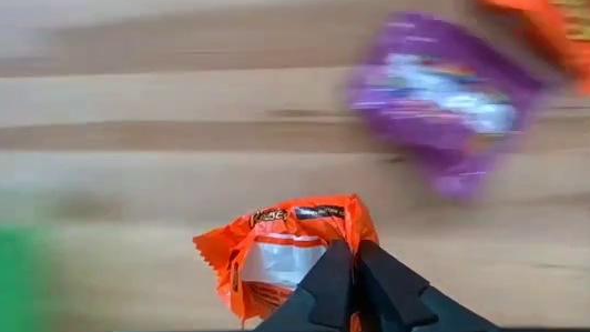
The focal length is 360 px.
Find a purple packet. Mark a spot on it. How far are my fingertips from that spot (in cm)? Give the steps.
Where the fingertips would meet: at (360, 256), depth ≈ 10.9 cm
Purple packet: at (444, 98), depth ≈ 17.5 cm
Ahead = object depth − fingertip depth = 17.5 − 10.9 = 6.6 cm
Right of the fingertips ≈ 4.7 cm
Down from the fingertips ≈ -6.6 cm
Total distance = √(ahead² + right² + down²) = √(6.6² + 4.7² + (-6.6)²) = 10.5 cm
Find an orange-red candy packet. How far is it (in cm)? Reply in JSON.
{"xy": [262, 252], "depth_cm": 11.7}
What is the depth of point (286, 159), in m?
0.202
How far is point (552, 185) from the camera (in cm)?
17.8
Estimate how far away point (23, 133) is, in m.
0.233
